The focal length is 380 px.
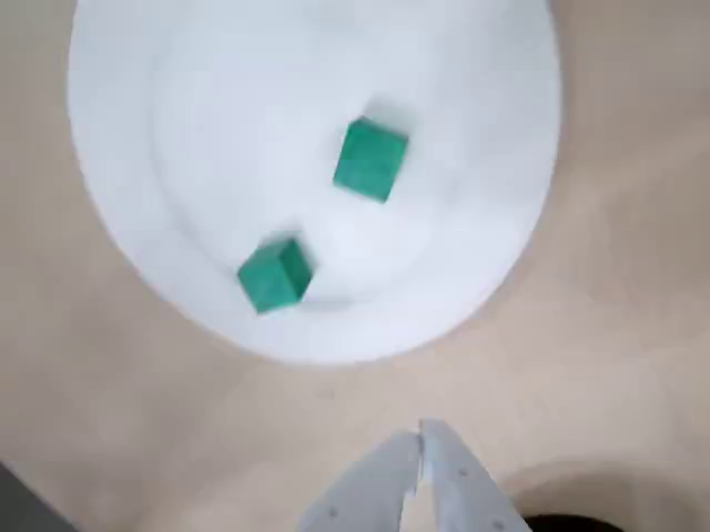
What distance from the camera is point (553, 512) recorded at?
0.848 feet

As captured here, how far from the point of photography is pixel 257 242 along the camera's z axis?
0.664 ft

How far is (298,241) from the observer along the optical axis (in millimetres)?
196
